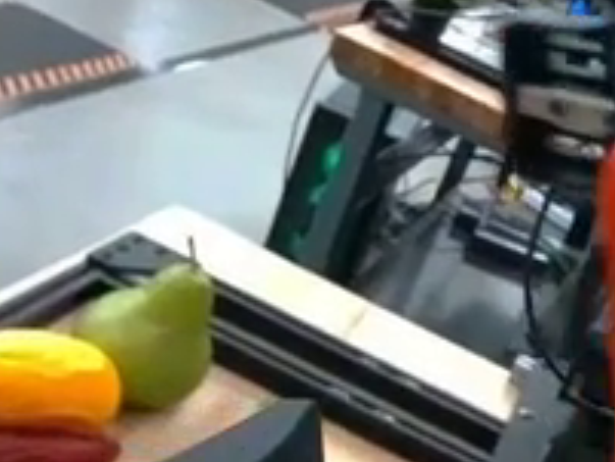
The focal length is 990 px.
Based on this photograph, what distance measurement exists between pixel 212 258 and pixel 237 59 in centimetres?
344.7

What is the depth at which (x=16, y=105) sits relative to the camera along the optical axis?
10.384ft

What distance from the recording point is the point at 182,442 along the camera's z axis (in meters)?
0.636

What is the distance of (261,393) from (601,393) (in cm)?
23.5

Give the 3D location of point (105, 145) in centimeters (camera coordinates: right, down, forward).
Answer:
(-56.2, -24.6, 312.8)

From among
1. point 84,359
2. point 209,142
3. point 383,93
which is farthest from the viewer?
point 209,142

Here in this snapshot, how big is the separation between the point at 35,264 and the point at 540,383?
184.9cm

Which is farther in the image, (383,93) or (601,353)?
(383,93)

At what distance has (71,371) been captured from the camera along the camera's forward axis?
1.925ft

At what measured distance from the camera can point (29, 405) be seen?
570 mm

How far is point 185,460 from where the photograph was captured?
92 millimetres

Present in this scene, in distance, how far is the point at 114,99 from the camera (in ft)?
11.325

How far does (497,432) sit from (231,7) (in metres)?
4.246

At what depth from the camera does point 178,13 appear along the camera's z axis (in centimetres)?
445.0

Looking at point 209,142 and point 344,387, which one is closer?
point 344,387

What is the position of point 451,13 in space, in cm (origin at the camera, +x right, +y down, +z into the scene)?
(26.6, -39.9, 182.8)

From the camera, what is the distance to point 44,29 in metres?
3.799

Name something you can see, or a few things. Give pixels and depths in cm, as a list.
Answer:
- yellow pepper (7, 374): 57.1 cm
- green pear (157, 331): 63.0 cm
